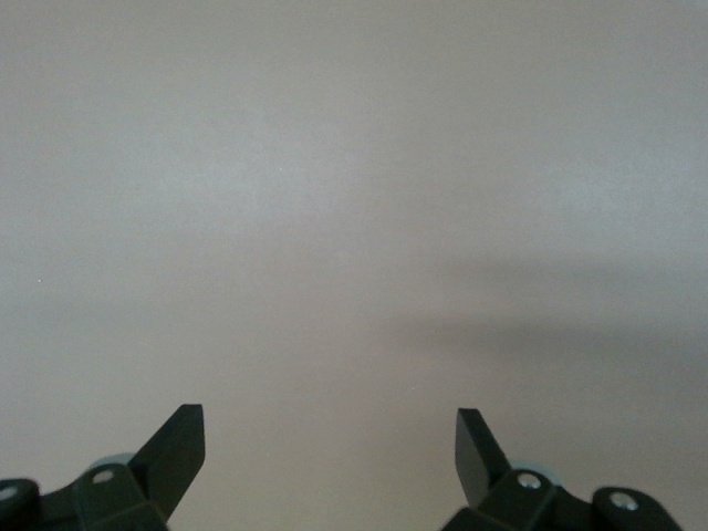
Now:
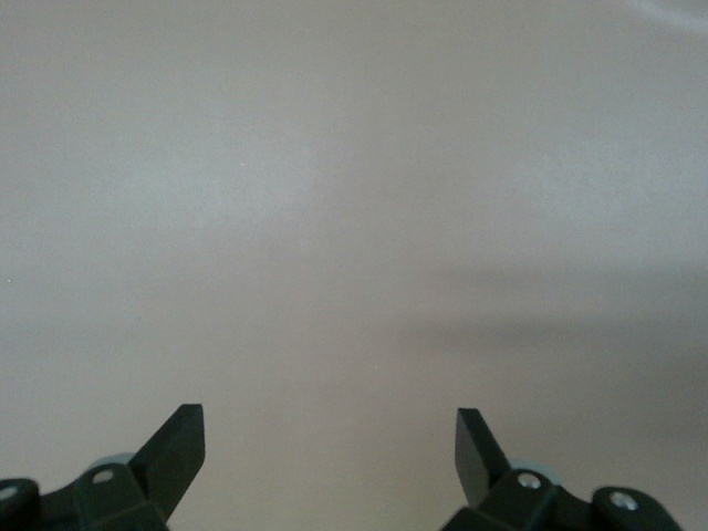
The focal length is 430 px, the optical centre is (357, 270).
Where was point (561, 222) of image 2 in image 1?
[621, 243]
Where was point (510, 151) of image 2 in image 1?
[569, 164]
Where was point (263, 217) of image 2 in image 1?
[301, 226]
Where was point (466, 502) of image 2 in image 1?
on the gripper
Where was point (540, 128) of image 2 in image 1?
[604, 141]
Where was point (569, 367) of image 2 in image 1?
[621, 399]
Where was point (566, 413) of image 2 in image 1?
[617, 447]
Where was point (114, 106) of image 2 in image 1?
[151, 105]
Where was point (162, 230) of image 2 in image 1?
[195, 236]
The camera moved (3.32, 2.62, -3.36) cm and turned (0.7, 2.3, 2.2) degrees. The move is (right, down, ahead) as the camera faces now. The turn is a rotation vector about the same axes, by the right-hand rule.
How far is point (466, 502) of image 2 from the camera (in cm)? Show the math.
In image 1: it moves with the camera, so can't triangulate
Estimated depth ≈ 64.1 cm
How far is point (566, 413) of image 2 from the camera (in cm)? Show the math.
In image 1: (617, 447)
Lens distortion: small
With the camera's turn undone = (617, 447) rotated by (-0.7, -2.3, -2.2) degrees = (602, 439)
Shift in x = 602 − 566 = 36 px
Pixels from centre = 602 − 357 = 245 px
Depth = (focal length × move right − pixels from centre × move ahead) ÷ shift = (430 × 3.32 − 245 × (-3.36)) ÷ 36 = (1427.6 − (-823.2)) ÷ 36 = 2250.8 ÷ 36 = 62.5 cm
